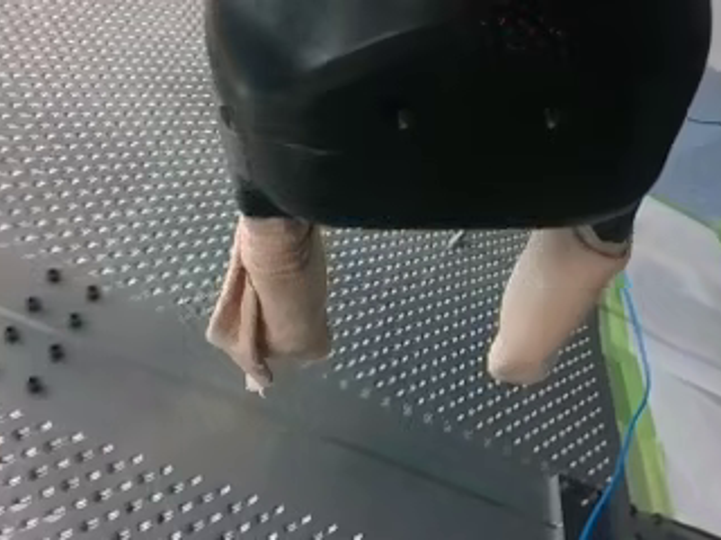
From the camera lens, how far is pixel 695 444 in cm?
73.6

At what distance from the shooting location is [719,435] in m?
0.771

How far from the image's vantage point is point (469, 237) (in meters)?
0.804

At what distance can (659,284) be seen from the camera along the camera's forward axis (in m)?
0.959

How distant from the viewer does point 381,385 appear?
0.594 metres

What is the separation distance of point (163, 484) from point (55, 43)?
1.582ft

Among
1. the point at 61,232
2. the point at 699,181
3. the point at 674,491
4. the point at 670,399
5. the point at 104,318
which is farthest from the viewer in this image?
the point at 699,181

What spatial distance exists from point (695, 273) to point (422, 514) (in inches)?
28.33

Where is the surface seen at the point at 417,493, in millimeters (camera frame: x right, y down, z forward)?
(45, 177, 534)

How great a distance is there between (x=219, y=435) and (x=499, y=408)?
0.900 feet

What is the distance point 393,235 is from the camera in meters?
0.740

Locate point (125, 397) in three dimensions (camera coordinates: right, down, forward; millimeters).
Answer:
(-164, 89, 482)

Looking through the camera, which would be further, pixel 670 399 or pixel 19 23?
pixel 670 399

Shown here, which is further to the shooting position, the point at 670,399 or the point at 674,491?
the point at 670,399

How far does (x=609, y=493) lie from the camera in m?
0.623

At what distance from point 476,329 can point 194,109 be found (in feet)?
1.235

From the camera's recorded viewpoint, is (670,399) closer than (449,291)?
No

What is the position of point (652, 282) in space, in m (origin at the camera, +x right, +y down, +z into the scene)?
(0.411, 0.017, 0.956)

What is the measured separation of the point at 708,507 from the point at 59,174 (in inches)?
27.19

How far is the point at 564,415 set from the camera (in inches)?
26.47

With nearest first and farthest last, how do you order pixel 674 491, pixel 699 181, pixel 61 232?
pixel 61 232 < pixel 674 491 < pixel 699 181

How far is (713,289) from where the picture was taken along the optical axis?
1.033 meters

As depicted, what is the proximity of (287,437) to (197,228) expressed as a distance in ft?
0.712
